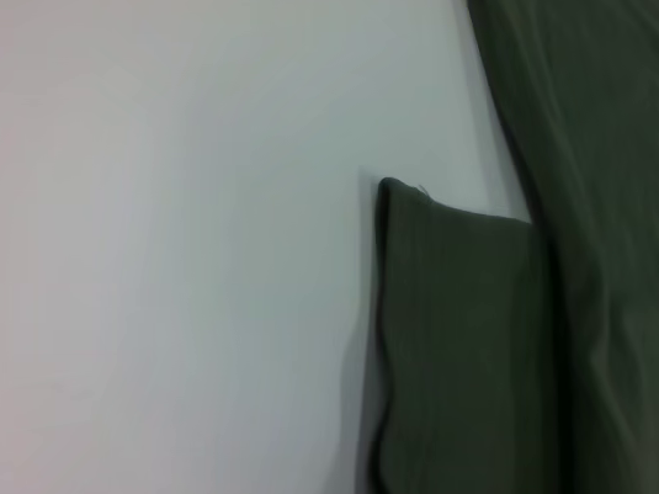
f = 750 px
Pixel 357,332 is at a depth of 221 mm.
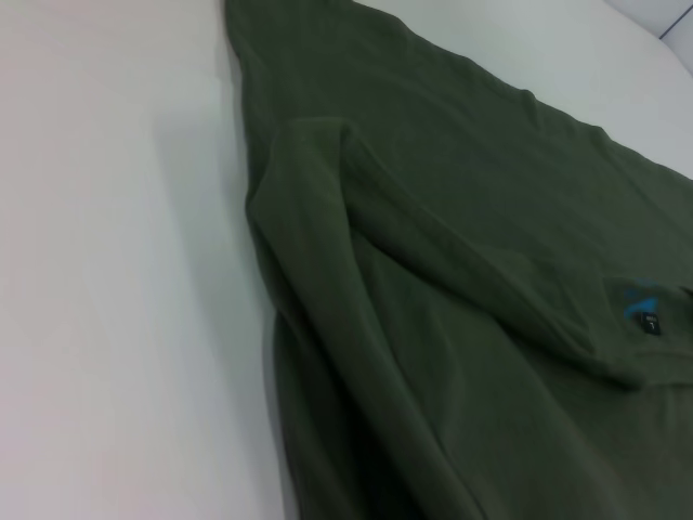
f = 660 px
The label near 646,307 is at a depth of 401 mm.
